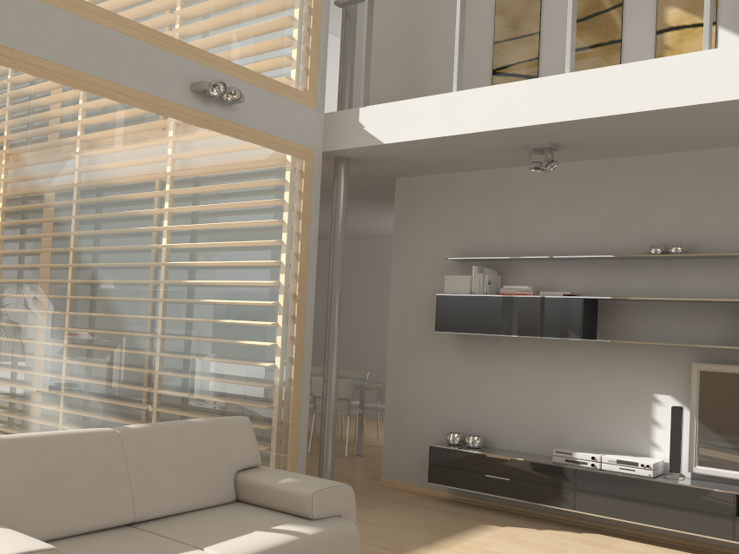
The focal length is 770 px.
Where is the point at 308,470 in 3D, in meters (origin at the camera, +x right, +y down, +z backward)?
(-0.57, 1.81, -7.15)

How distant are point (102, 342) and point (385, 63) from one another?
12.9 ft

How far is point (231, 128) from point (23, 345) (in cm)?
203

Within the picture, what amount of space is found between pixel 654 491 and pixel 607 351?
1.05m

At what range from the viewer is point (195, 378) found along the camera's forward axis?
16.1 feet

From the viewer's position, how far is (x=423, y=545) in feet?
15.9

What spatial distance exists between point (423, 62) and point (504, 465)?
349 cm

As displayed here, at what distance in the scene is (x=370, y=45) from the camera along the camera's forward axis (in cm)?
591

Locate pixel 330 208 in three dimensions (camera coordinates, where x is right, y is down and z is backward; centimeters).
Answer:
(-45, -78, -886)

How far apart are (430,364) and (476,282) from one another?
2.95 feet

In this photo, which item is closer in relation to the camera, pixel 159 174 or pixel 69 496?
pixel 69 496

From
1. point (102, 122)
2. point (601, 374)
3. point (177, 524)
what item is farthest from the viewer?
point (601, 374)

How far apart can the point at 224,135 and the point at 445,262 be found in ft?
7.46

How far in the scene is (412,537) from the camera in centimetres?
505

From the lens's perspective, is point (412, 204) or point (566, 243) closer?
point (566, 243)

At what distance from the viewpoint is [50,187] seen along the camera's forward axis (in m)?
4.09

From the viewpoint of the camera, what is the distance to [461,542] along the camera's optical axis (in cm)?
500

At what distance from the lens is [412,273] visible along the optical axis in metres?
6.70

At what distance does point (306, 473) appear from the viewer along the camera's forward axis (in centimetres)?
698

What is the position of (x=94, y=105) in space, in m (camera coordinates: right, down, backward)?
(-1.55, -0.97, -4.31)

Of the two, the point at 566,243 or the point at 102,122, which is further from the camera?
the point at 566,243

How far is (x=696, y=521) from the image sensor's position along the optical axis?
494 cm

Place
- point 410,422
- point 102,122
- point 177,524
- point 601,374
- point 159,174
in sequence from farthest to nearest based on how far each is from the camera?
point 410,422 → point 601,374 → point 159,174 → point 102,122 → point 177,524
